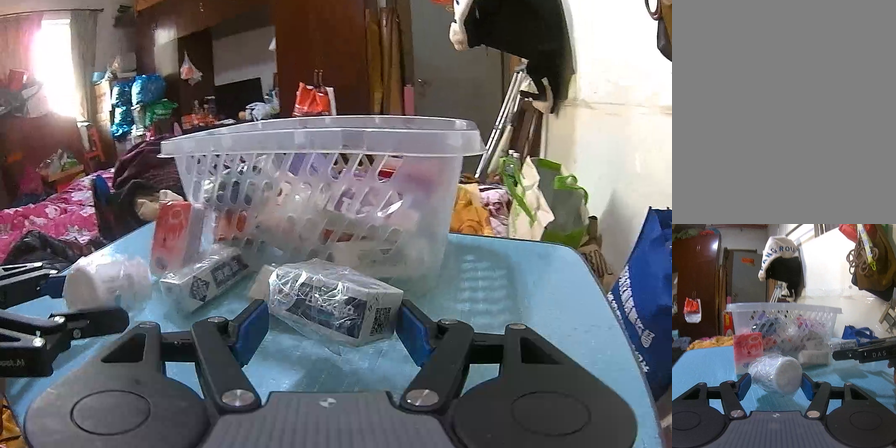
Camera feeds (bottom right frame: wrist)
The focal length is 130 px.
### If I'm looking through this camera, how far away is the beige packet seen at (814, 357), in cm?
26.8 cm.

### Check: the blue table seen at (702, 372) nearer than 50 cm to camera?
Yes.

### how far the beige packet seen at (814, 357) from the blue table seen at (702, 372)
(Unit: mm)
240 mm.

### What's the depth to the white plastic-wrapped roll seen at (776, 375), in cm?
12.0 cm.

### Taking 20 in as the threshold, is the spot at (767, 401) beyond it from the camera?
No.

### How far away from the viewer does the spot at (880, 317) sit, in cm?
62.0 cm.

